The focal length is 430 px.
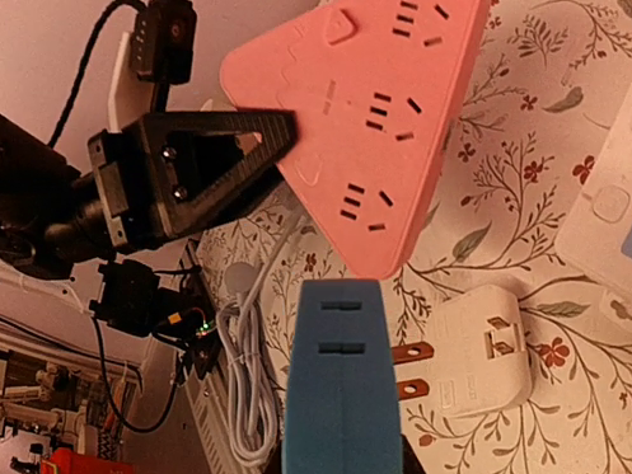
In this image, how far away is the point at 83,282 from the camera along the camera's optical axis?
0.468 m

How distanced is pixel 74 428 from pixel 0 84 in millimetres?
1063

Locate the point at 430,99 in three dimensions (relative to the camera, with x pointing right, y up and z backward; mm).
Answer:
(46, 56, -165)

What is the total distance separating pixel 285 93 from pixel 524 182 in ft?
0.467

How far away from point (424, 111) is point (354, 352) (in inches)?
4.98

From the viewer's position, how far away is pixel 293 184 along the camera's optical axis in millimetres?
203

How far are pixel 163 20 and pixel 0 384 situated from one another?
0.940 meters

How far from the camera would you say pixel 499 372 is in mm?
187

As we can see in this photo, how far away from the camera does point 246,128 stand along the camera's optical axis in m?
0.197

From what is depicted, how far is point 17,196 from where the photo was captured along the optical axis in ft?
0.703

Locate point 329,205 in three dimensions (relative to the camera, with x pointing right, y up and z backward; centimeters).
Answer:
(0.6, 1.4, -19.7)

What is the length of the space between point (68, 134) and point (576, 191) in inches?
27.28

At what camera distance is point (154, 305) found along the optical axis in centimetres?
53.1

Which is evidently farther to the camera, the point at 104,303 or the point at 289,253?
the point at 104,303

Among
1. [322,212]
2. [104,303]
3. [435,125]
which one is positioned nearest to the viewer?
[435,125]

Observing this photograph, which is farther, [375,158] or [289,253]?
[289,253]

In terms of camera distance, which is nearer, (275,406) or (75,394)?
(275,406)

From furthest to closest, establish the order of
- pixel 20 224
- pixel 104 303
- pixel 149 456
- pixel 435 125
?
pixel 149 456
pixel 104 303
pixel 20 224
pixel 435 125

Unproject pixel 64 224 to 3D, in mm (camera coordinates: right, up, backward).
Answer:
(-166, 8, -253)

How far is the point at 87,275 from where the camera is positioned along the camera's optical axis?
0.472 m

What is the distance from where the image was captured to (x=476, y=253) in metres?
0.243

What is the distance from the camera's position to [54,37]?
1.806 ft

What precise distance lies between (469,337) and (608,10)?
0.218 m
